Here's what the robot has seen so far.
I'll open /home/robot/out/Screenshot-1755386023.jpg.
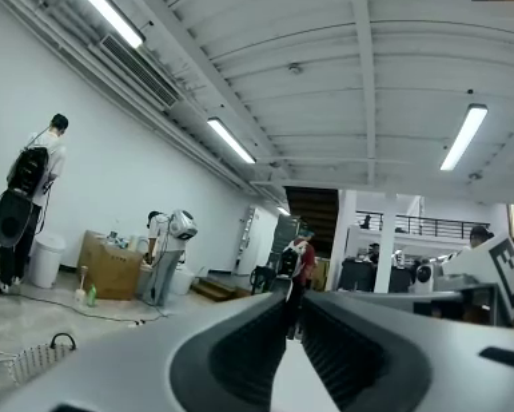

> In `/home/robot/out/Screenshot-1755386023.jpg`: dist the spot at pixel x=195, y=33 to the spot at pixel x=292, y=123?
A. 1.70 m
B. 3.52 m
A
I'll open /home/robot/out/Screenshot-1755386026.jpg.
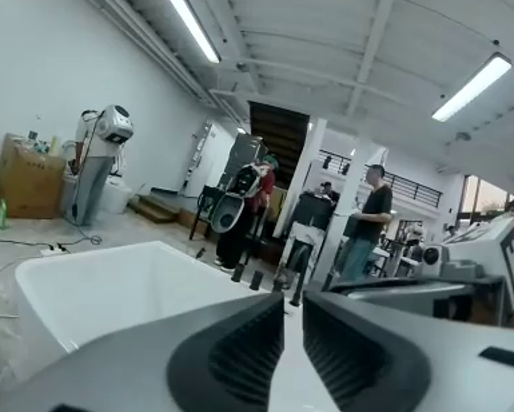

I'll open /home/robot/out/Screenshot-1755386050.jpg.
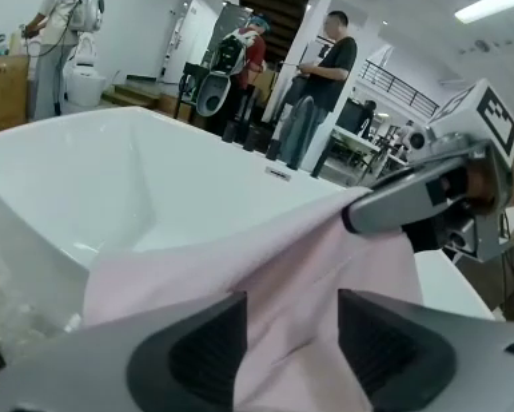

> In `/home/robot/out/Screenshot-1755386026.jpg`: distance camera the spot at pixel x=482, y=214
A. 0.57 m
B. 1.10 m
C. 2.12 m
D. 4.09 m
D
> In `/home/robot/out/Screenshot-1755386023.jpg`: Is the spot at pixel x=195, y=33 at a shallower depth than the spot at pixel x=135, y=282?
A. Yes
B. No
A
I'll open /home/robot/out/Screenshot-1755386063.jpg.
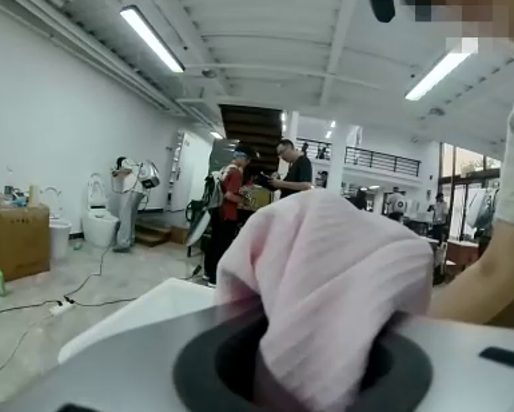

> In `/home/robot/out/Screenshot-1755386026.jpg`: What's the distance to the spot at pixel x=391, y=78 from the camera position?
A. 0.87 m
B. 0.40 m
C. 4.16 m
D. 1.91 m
D
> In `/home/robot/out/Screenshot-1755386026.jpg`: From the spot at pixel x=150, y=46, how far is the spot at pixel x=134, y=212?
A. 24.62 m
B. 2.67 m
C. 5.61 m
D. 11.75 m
B
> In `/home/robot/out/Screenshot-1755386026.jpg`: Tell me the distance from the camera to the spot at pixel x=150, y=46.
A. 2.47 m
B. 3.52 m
A
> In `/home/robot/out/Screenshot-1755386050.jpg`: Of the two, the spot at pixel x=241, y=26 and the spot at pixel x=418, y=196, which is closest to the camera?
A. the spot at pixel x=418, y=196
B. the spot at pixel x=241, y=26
A
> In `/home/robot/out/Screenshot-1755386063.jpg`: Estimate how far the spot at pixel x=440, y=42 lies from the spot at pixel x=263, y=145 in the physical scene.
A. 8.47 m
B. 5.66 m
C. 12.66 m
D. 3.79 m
D
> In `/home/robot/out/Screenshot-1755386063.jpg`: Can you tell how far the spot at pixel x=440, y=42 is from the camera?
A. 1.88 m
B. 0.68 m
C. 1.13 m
C
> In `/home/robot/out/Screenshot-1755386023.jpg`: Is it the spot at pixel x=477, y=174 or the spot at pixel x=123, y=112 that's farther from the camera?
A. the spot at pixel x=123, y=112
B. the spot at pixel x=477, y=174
A
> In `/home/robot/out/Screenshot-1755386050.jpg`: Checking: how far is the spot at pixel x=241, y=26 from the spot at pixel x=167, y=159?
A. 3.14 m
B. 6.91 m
A
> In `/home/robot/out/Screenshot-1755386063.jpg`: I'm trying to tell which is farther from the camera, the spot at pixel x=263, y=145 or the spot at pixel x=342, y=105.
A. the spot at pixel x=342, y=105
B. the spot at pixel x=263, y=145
B
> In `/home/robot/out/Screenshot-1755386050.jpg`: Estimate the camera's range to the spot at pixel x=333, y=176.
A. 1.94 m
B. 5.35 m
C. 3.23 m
C
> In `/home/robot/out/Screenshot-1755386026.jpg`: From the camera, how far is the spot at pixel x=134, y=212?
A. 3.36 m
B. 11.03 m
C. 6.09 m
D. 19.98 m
A
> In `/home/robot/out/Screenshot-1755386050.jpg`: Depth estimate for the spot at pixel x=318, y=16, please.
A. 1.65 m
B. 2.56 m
B
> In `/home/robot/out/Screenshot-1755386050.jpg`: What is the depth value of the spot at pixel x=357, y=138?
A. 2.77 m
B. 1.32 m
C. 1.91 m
A
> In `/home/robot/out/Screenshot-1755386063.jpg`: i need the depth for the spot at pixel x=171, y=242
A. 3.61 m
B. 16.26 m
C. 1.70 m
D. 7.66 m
A
